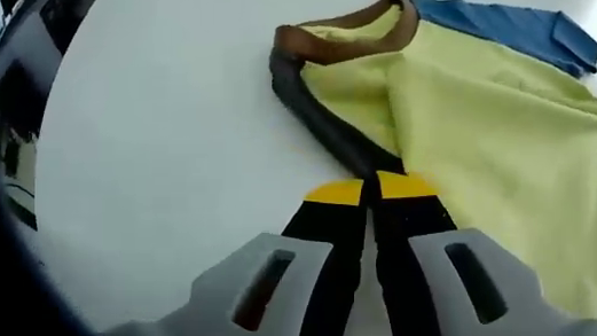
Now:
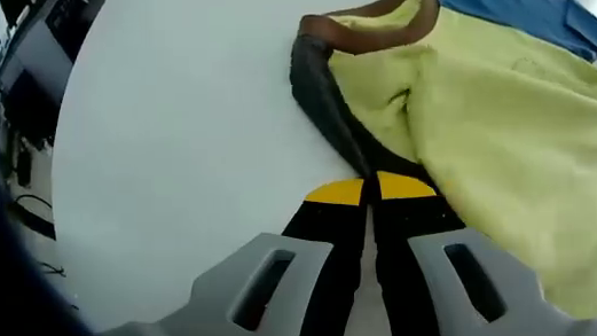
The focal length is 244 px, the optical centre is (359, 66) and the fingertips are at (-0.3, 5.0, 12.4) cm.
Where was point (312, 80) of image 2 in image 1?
[288, 88]
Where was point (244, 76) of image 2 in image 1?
[228, 80]
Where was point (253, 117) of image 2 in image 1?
[237, 121]
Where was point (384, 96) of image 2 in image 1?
[362, 105]
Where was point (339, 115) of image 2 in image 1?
[324, 120]
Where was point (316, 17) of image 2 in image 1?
[290, 28]
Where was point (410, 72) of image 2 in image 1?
[388, 83]
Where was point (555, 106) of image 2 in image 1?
[539, 117]
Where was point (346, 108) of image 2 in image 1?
[330, 114]
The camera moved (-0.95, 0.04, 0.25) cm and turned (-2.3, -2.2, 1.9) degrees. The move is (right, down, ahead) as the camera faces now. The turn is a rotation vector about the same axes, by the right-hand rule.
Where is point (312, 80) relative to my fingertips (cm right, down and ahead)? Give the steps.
Same point in image 1: (288, 88)
Lens distortion: too large to triangulate
Depth by eye ≈ 14.2 cm
Right of the camera = (x − centre x) × depth ÷ focal length = (312 − 359) × 14.2 ÷ 244 = -2.7 cm
Down from the camera = (y − centre y) × depth ÷ focal length = (80 − 66) × 14.2 ÷ 244 = 0.8 cm
Offset = (right, down, depth) − fingertips = (-2.7, 0.8, 14.2) − (-0.3, 5.0, 12.4) = (-2.4, -4.2, 1.8) cm
Is that point where the fingertips would close? no
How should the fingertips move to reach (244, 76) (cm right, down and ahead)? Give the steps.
Same point in image 1: (228, 80)
Lens distortion: too large to triangulate
Depth by eye ≈ 16.1 cm
Right of the camera ≈ -8.2 cm
Down from the camera ≈ 0.7 cm
Offset = (right, down, depth) − fingertips = (-8.2, 0.7, 16.1) − (-0.3, 5.0, 12.4) = (-7.9, -4.3, 3.7) cm
Is that point where the fingertips would close? no
